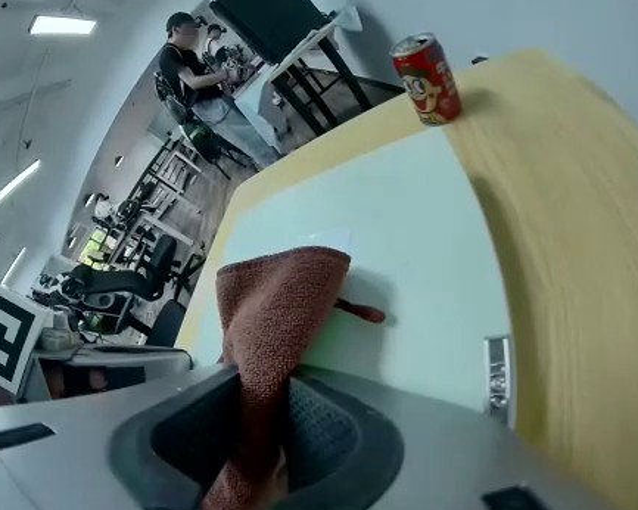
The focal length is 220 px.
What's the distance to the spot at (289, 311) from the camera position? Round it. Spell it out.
ten centimetres
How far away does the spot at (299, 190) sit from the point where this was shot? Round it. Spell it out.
twenty centimetres
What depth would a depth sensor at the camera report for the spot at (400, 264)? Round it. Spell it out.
twelve centimetres
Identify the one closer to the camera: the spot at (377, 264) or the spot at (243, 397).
the spot at (243, 397)
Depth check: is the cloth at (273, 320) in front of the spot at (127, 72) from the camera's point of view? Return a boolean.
true
